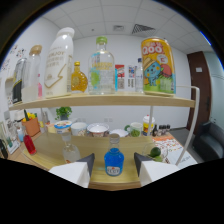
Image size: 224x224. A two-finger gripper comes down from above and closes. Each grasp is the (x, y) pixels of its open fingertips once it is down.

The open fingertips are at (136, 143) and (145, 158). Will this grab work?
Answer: No

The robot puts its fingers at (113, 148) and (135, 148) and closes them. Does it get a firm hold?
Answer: No

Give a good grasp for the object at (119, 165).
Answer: [[104, 153], [124, 146]]

